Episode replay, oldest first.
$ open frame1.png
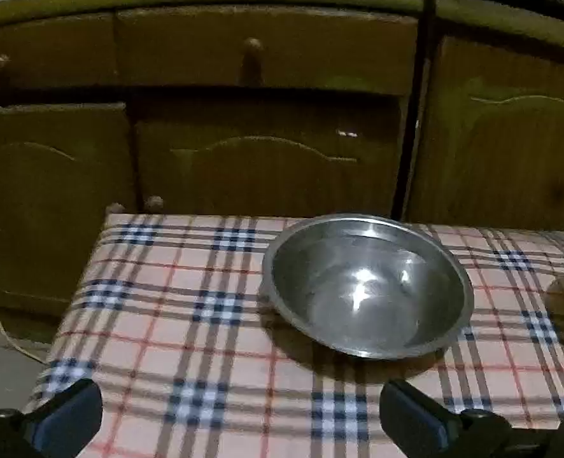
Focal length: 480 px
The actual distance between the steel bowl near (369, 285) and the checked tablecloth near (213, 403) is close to 18 centimeters.
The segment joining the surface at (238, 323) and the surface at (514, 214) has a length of 48 centimeters.
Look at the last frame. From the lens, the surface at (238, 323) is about 39 centimeters away.
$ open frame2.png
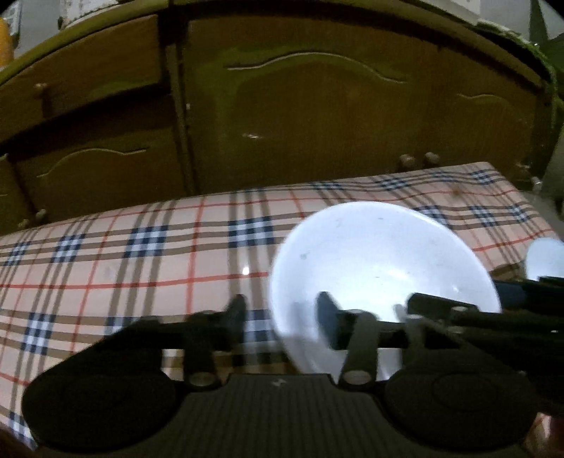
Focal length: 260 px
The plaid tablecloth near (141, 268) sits 21 centimeters from the camera.
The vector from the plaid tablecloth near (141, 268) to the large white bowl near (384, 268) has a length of 20 centimeters.
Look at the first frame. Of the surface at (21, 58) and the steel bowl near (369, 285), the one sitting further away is the surface at (21, 58).
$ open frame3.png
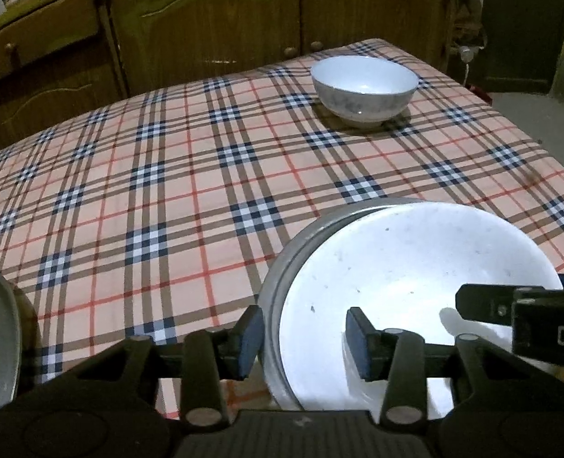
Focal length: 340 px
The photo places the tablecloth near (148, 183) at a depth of 34 centimeters.
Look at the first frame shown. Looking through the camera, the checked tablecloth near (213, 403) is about 32 centimeters away.
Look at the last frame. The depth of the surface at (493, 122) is 39 centimeters.
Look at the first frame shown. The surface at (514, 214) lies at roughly 66 centimeters from the camera.
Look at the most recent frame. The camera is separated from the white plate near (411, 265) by 19 centimeters.
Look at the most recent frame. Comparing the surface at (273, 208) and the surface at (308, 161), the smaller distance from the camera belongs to the surface at (273, 208).
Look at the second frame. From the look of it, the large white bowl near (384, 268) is 19 centimeters from the camera.
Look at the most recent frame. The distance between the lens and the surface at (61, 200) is 34 centimeters.
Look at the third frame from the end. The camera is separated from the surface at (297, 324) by 33 centimeters.
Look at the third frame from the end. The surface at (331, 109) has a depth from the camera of 62 centimeters.
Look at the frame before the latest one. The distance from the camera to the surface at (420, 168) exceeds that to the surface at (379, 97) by 9 centimeters.
